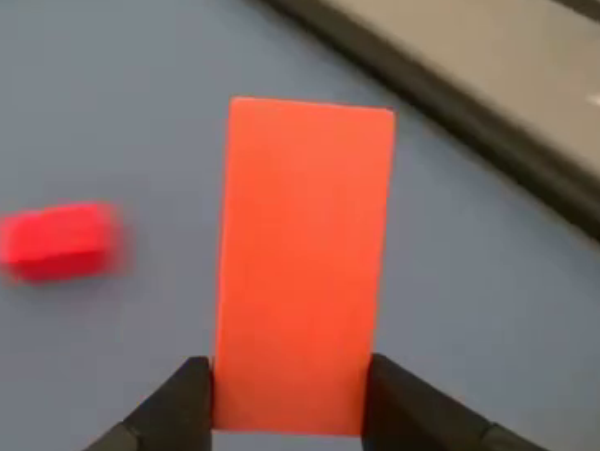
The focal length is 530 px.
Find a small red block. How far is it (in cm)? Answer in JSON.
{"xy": [51, 241], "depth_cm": 28.1}
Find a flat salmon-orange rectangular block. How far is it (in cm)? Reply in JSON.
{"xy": [306, 259], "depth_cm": 10.0}
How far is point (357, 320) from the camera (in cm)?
10.0
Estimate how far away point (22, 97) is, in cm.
37.0
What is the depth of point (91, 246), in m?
0.276
